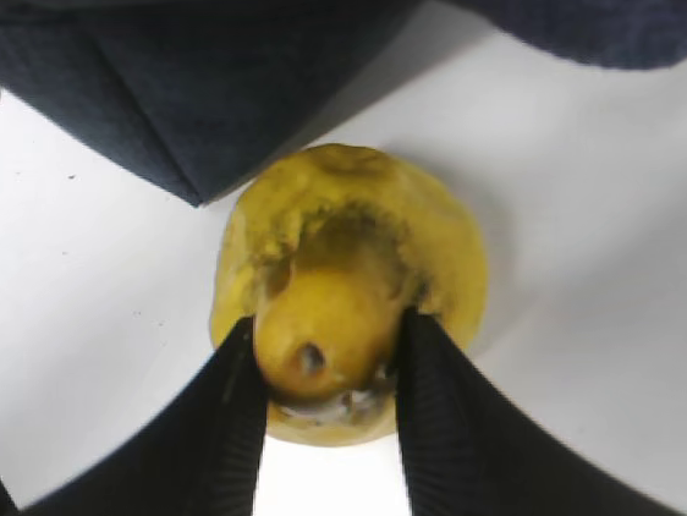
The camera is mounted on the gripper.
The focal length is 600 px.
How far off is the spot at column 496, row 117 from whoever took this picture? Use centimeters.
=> 18.4
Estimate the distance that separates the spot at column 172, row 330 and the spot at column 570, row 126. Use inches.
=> 5.7
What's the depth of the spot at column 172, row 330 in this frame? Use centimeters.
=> 20.9
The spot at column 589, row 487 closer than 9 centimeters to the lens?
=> Yep
